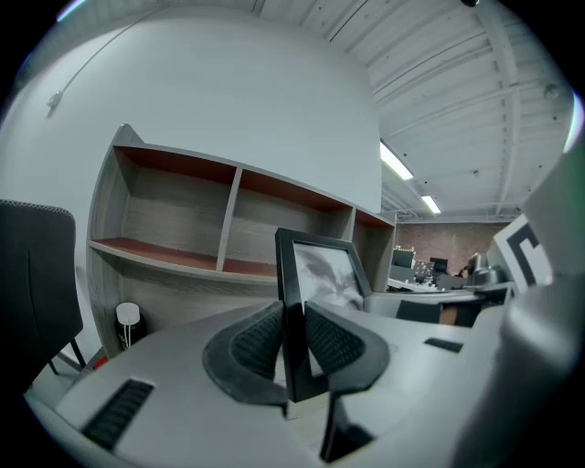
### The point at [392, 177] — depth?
The point at [392, 177] sits about 2.542 m away.

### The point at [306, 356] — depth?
The point at [306, 356] sits about 0.091 m away.

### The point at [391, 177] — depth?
The point at [391, 177] sits about 2.564 m away.

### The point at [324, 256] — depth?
The point at [324, 256] sits about 0.147 m away.

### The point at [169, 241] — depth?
The point at [169, 241] sits about 0.294 m away.

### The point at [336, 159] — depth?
The point at [336, 159] sits about 0.508 m away.

